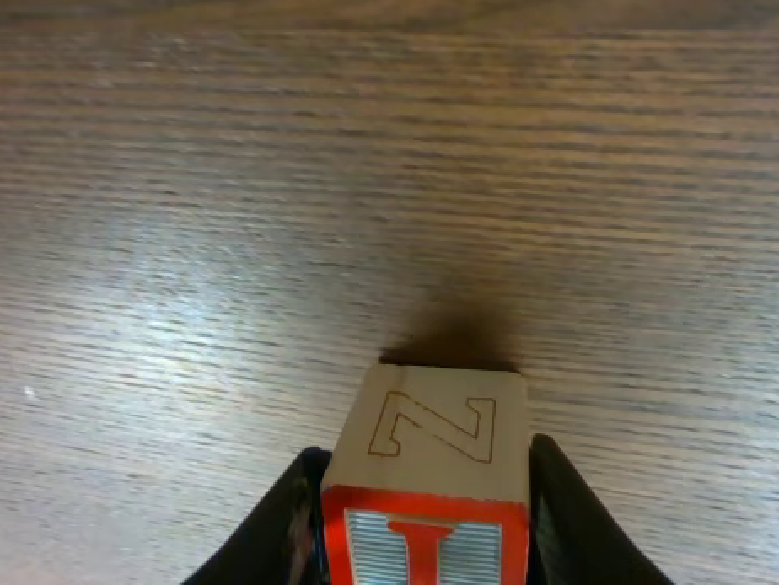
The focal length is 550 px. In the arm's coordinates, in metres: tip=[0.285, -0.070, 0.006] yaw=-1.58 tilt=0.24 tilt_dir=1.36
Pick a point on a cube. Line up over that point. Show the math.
Cube: pixel (425, 477)
Where the gripper would land: (408, 476)
Offset right in the picture ≈ 0.006 m
Offset up in the picture ≈ 0.013 m
Picture right, in the arm's axes = (cos(yaw), sin(yaw)) = (cos(-1.58), sin(-1.58)) = (-0.009, -1.000)
Picture up, in the arm's axes = (-sin(yaw), cos(yaw)) = (1.000, -0.009)
Move = offset right * picture right + offset up * picture up = 0.006 * (-0.009, -1.000) + 0.013 * (1.000, -0.009) = (0.013, -0.006) m
Target = tip + move = (0.285, -0.070) + (0.013, -0.006) = (0.298, -0.076) m
Distance to move = sqrt(0.013^2 + (-0.006)^2) = 0.014 m
Already lined up (within 0.02 m)? 0.014 < 0.02, so yes
